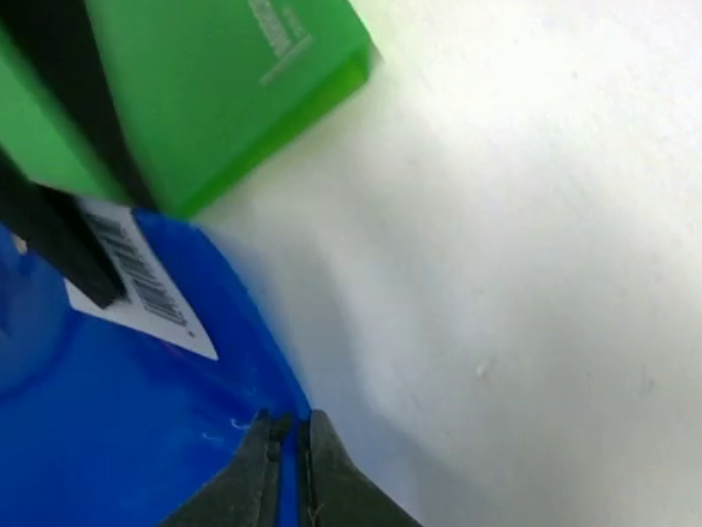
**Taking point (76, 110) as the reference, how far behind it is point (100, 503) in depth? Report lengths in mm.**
approximately 71 millimetres

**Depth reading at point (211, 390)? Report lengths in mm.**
approximately 202 millimetres

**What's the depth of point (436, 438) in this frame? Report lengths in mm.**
approximately 173 millimetres

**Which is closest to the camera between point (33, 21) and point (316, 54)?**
point (33, 21)

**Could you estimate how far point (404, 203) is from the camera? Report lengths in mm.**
approximately 200 millimetres

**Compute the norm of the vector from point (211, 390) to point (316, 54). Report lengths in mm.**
approximately 110 millimetres

